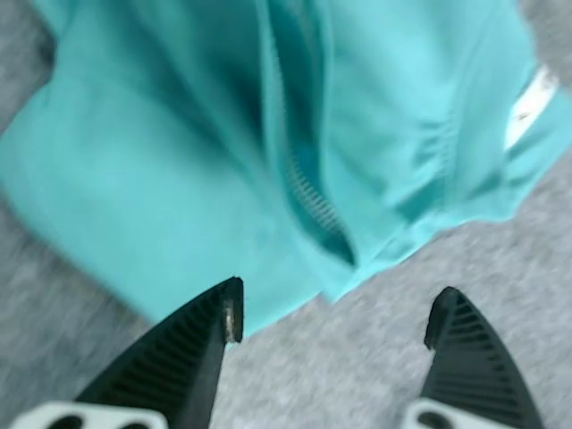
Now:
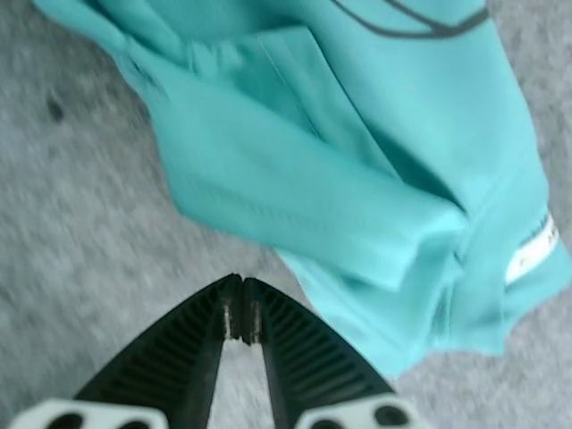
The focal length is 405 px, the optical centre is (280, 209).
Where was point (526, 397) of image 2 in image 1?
[559, 272]
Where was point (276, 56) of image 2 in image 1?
out of view
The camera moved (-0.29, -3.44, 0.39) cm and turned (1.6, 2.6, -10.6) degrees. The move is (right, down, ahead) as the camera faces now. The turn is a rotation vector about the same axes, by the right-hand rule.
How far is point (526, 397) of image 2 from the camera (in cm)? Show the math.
Same point in image 1: (559, 272)
Lens distortion: small
With the camera's turn undone = (559, 272) rotated by (-1.6, -2.6, 10.6) degrees = (518, 329)
Disparity in y = 329 - 397 = -68 px
Pixels from centre = 329 - 209 = 120 px
Depth = (focal length * move down - pixels from centre * move ahead) / disparity = (405 * (-3.44) - 120 * 0.39) / (-68) = (-1393.2 - 46.8) / (-68) = -1440 / (-68) = 21.2 cm
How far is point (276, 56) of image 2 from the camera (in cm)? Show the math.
Same point in image 1: out of view, so can't triangulate
Estimated depth ≈ 13.4 cm
